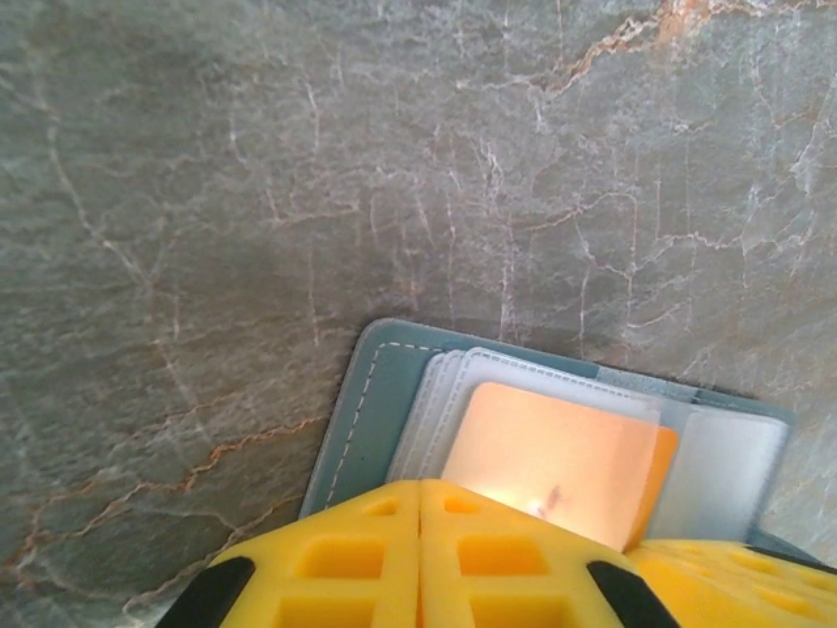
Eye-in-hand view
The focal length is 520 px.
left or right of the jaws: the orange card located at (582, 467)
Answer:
Right, as far as I can tell.
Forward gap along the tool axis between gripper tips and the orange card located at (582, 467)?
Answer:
About 1.5 centimetres along the axis.
